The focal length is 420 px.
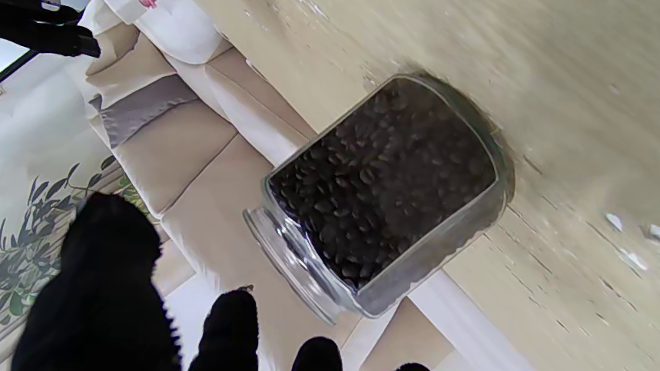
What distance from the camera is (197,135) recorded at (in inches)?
30.51

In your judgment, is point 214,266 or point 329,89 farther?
point 214,266

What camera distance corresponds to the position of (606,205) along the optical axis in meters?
0.201

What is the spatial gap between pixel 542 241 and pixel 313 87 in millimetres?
337

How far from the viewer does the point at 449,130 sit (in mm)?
231

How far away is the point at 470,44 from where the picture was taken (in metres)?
0.208

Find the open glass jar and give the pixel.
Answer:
(383,192)

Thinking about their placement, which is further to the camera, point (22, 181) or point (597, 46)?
point (22, 181)

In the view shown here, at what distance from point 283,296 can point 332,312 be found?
37.2 cm

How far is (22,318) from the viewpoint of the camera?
25.28 inches

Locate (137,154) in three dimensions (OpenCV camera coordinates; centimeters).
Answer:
(-35.5, -5.6, 76.8)

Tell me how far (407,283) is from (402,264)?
20 mm

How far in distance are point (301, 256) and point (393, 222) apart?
0.054 meters

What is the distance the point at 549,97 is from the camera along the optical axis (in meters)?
0.187

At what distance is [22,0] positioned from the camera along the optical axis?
0.398m

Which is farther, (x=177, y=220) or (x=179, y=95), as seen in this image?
(x=179, y=95)

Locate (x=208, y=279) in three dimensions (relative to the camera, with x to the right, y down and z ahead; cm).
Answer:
(-18.7, 14.4, 63.3)

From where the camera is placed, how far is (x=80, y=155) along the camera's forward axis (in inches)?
32.34
